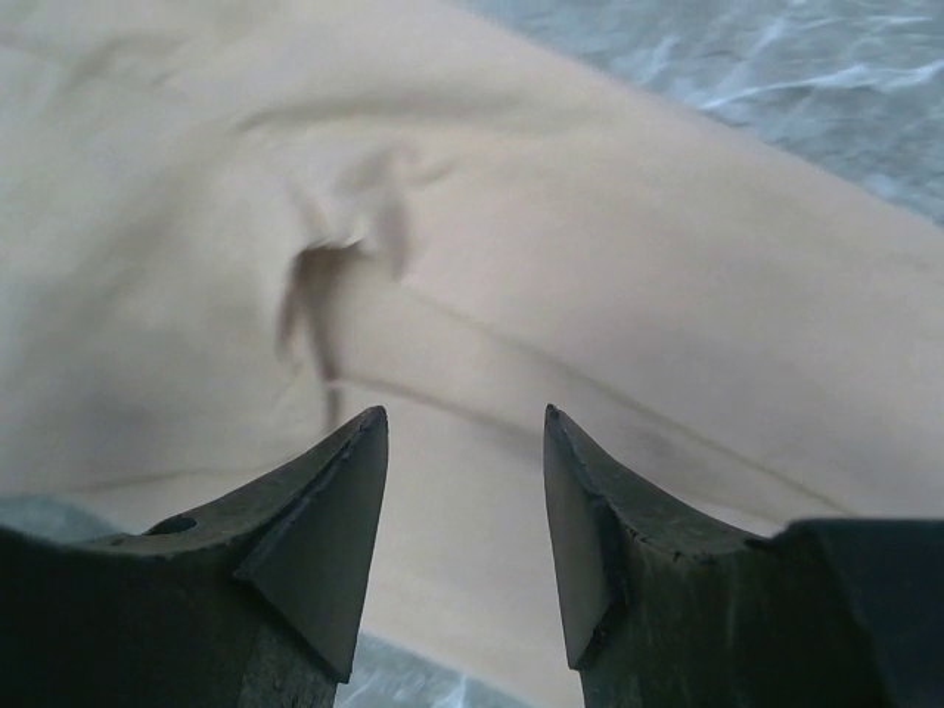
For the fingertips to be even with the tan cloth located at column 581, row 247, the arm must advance 3.4 in.
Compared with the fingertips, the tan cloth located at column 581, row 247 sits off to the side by 1.6 in right.
